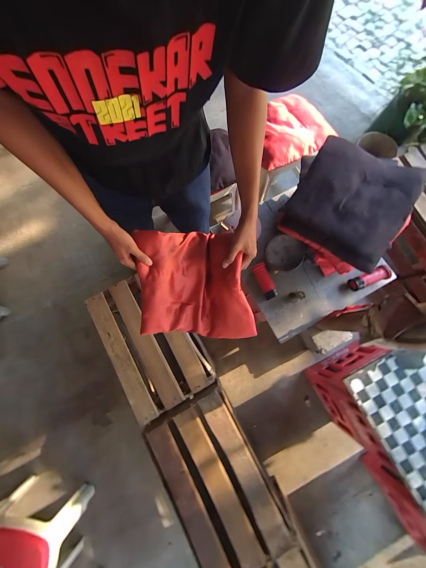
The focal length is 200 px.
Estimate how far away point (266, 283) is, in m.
0.860
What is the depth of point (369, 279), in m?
0.839
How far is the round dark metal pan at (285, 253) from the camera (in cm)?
87.5
